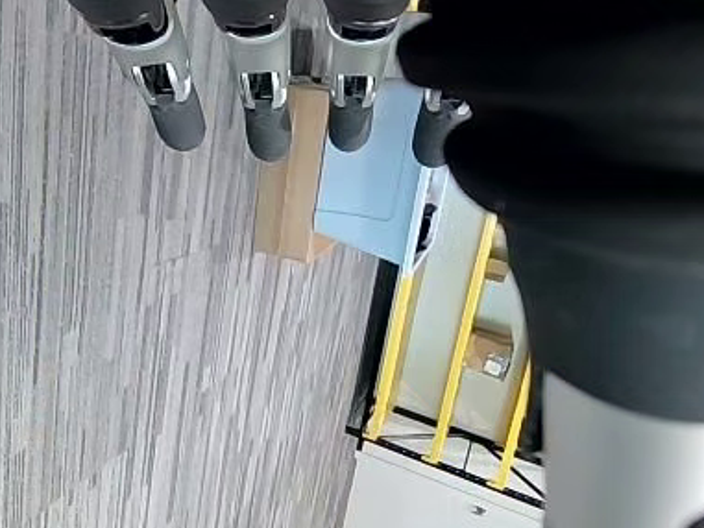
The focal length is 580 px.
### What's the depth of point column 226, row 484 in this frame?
1625 millimeters

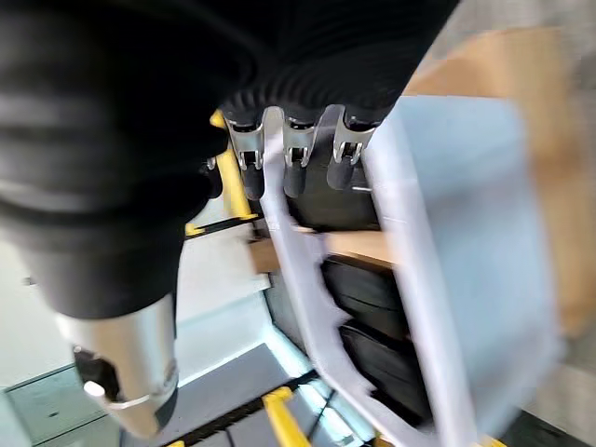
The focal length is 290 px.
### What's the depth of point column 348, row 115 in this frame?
109 millimeters

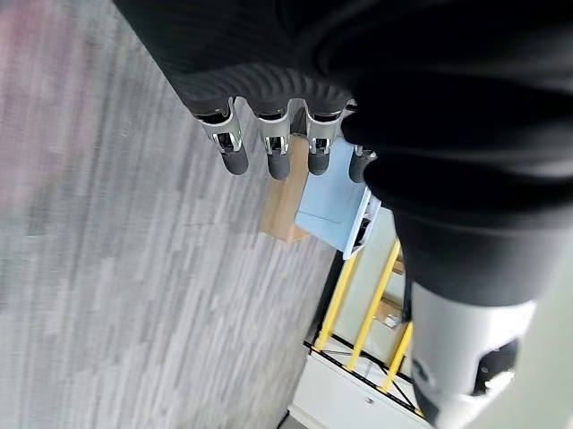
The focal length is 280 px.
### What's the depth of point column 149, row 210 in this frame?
704 millimeters

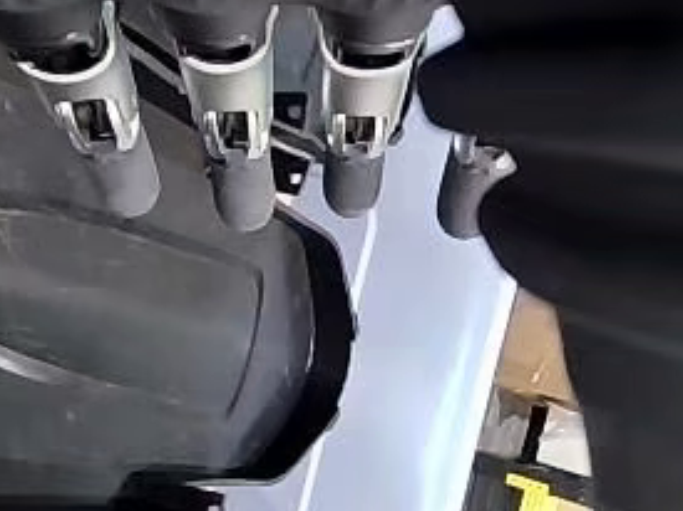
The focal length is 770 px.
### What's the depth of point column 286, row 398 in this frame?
447 millimeters

